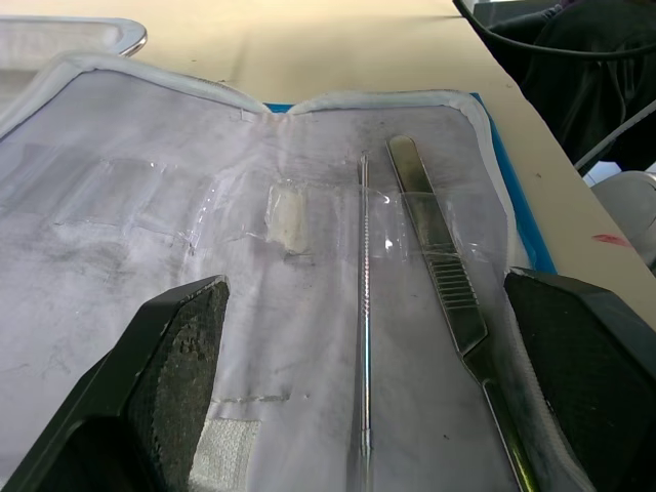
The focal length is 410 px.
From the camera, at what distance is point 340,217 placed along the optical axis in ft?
0.384

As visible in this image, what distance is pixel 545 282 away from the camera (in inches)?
3.22

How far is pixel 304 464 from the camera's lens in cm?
7.6

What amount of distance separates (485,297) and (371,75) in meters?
0.131

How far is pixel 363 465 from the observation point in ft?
0.245

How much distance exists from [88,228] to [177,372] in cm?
6.8

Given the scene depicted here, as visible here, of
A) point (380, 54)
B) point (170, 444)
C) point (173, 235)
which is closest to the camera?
point (170, 444)

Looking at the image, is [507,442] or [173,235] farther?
[173,235]

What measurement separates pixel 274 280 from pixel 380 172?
52mm

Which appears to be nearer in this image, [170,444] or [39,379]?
[170,444]

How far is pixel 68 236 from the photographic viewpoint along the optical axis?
11.2 centimetres

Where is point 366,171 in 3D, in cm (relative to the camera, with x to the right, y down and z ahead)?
(1.2, -2.3, 13.1)

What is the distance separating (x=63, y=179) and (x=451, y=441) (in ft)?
0.439

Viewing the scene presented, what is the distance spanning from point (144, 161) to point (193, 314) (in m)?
0.081

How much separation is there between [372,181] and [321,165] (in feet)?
0.060

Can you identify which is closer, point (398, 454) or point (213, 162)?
point (398, 454)

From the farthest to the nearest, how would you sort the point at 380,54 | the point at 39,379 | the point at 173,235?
1. the point at 380,54
2. the point at 173,235
3. the point at 39,379

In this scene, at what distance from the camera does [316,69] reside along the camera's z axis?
0.654 ft

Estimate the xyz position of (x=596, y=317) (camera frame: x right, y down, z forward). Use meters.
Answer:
(0.044, 0.012, 0.067)

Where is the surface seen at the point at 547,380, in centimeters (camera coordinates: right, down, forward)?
(4.4, 2.8, 8.0)

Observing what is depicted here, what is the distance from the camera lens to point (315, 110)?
156mm

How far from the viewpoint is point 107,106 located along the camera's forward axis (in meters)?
0.157

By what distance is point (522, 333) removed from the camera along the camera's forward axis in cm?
8.9
